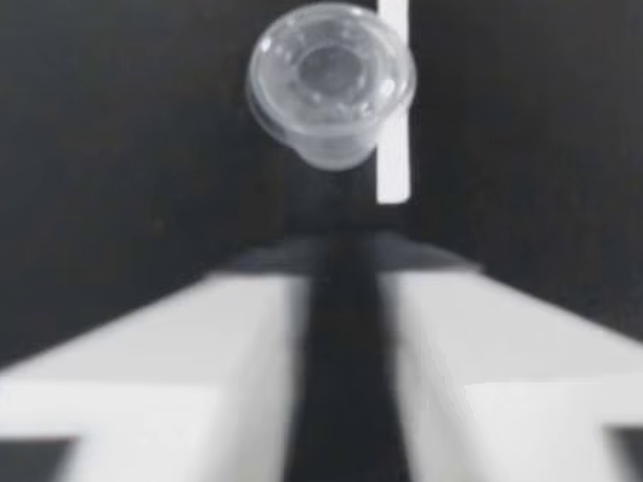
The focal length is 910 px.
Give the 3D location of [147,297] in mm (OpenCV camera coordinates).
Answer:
(-48, 16, 254)

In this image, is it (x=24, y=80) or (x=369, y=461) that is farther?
(x=24, y=80)

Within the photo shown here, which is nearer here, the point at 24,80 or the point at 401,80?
the point at 401,80

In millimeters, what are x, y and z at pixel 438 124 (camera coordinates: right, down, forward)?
(35, -35, 271)

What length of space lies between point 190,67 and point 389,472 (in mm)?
138

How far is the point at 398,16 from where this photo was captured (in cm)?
28.7

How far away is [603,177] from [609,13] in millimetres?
60

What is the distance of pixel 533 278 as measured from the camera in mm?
249

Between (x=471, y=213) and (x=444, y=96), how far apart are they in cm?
4.0

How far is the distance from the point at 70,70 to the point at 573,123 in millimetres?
156

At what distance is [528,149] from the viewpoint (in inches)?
10.46

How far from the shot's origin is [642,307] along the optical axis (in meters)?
0.244

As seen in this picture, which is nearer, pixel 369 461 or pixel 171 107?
pixel 369 461

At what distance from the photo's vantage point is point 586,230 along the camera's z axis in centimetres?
25.4

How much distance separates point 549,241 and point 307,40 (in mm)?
88

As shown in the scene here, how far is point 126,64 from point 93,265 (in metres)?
0.068

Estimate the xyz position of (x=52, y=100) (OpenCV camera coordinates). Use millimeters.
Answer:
(-83, -43, 283)

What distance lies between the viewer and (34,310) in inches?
10.03

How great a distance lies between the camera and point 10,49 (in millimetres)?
292

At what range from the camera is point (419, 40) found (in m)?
0.283

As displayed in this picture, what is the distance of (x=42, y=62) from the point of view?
28.9cm
